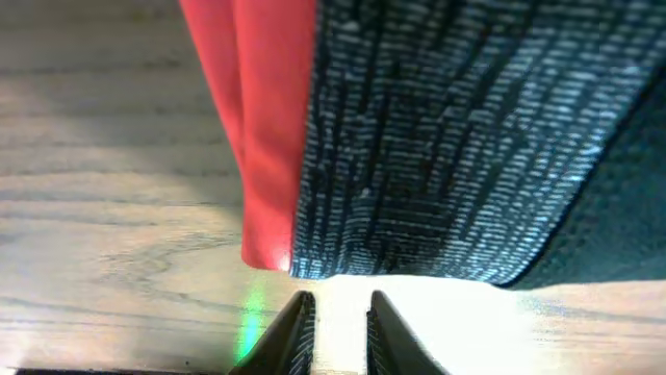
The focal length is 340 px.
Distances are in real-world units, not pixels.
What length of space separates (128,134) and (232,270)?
0.054 meters

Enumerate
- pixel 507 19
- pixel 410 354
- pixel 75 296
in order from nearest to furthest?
pixel 507 19 < pixel 410 354 < pixel 75 296

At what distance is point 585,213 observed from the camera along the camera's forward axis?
6.2 cm

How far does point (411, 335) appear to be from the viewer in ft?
0.225

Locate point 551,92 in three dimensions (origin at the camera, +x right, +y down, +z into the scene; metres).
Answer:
(0.030, -0.013, 0.046)

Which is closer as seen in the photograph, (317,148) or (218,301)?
(317,148)

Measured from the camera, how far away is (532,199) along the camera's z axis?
6.0cm

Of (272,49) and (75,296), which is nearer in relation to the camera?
(272,49)

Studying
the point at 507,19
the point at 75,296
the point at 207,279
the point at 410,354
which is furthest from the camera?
the point at 75,296

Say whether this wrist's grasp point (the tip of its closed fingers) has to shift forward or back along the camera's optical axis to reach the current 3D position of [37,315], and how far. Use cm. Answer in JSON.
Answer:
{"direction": "forward", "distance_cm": 5.7}

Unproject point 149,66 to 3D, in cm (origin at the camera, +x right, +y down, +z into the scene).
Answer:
(-2.6, -1.7, 4.8)

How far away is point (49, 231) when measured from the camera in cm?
8.8

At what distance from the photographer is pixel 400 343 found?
0.213 ft

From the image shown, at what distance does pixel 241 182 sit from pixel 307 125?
0.023 meters

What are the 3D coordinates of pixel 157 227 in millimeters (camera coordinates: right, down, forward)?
(-44, 10, 83)

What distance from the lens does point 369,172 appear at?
5.7cm

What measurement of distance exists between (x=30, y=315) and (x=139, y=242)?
11.6 cm

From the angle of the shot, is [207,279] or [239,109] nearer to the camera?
[239,109]

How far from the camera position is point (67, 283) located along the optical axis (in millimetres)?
119

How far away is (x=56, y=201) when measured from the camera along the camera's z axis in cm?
7.7

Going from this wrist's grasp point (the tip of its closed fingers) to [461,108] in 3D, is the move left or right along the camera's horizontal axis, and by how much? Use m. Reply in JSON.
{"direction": "right", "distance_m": 0.019}

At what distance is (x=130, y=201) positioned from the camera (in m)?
0.075

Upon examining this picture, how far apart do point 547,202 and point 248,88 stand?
5.5cm

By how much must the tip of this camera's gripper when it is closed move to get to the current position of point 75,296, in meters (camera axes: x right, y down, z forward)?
(-0.099, 0.008, 0.033)

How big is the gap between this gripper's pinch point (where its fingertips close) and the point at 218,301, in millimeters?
51

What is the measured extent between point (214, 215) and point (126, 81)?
35 mm

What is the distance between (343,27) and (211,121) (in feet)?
0.089
